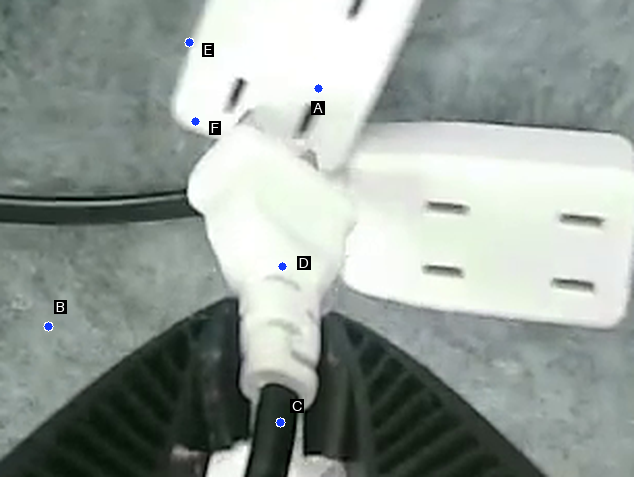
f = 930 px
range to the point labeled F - 149 mm
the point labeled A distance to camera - 146 mm
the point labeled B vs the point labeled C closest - the point labeled C
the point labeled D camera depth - 130 mm
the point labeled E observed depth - 163 mm
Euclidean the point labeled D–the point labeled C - 23 mm
